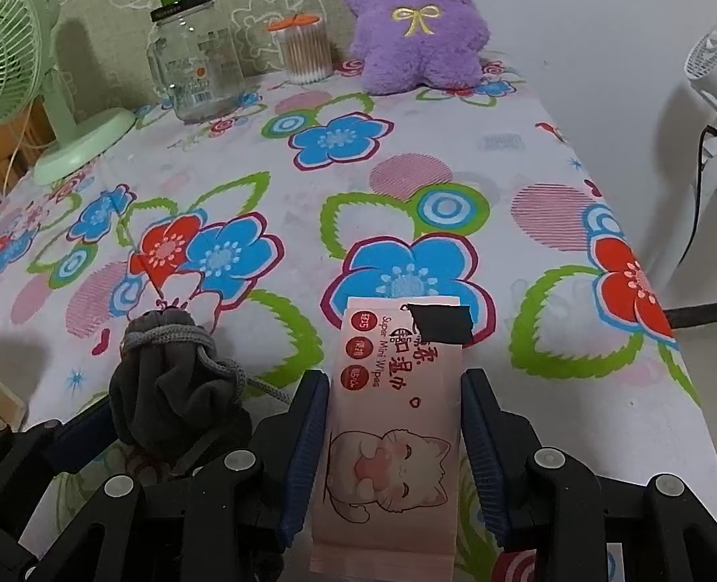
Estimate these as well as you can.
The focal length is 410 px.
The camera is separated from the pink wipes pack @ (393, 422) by 11 cm.
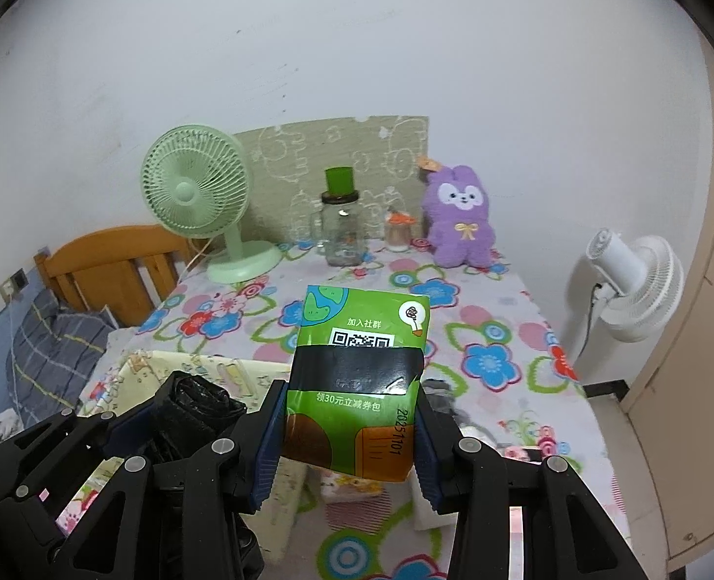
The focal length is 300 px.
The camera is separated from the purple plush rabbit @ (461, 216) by 55 cm.
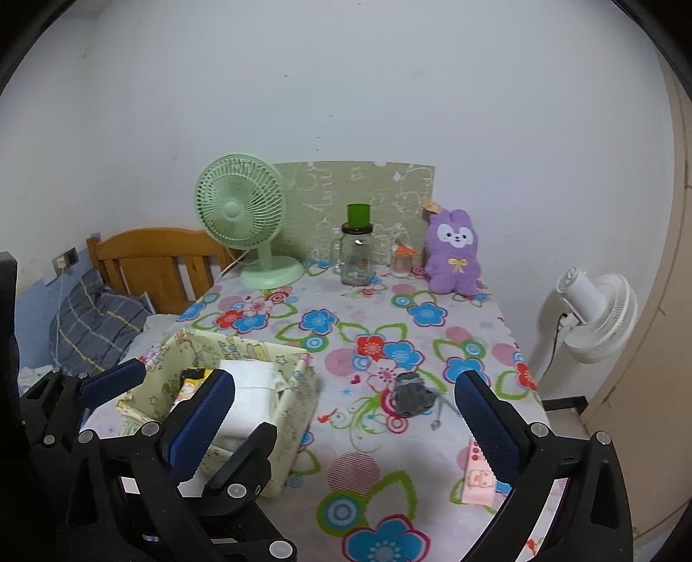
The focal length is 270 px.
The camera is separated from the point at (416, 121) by 54 cm.
